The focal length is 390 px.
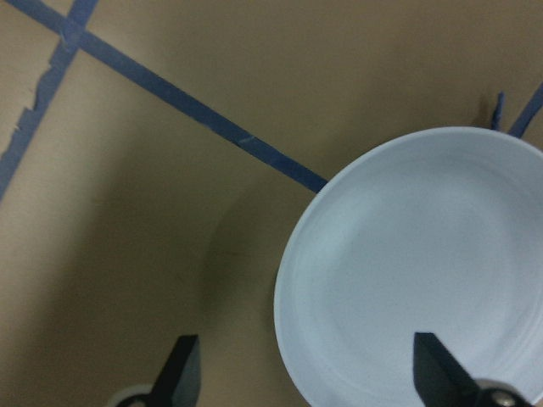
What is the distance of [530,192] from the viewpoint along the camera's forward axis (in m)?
0.229

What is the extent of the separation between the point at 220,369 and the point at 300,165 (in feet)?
0.441

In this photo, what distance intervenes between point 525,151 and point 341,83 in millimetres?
106

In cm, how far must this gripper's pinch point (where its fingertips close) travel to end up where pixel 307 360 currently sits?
8.3

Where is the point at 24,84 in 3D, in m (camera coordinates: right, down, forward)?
(-0.126, -0.061, 0.198)

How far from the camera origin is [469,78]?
0.225m

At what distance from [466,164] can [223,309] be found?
0.539 feet

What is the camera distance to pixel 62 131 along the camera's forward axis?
0.673 feet

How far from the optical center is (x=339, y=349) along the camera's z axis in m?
0.244

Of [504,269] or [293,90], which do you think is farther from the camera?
[504,269]

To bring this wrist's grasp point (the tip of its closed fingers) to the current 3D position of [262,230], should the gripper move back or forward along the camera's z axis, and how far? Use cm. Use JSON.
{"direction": "forward", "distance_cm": 6.9}

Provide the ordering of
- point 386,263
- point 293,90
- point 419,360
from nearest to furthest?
point 419,360 → point 293,90 → point 386,263

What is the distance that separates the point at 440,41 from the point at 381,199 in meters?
0.094

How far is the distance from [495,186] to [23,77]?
0.264 m

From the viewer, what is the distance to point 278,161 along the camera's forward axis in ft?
0.728

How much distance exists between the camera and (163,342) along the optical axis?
0.235m

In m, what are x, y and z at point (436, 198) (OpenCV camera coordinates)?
(0.096, -0.004, 0.233)

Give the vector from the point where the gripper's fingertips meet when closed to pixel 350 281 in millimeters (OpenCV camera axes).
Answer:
(34, -12, 77)

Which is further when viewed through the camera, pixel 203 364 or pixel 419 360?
pixel 203 364

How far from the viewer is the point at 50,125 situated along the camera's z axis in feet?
0.669

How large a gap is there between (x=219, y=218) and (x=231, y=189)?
1.8cm

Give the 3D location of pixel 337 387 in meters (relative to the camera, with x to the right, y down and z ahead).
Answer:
(0.039, 0.114, 0.244)

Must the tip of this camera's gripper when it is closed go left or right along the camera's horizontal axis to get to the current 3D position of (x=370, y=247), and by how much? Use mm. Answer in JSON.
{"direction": "right", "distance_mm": 45}

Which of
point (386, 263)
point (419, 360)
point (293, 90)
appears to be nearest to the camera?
point (419, 360)

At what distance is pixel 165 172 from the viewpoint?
216 mm

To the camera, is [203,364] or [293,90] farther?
[203,364]

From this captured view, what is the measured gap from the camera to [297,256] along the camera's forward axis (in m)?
0.222
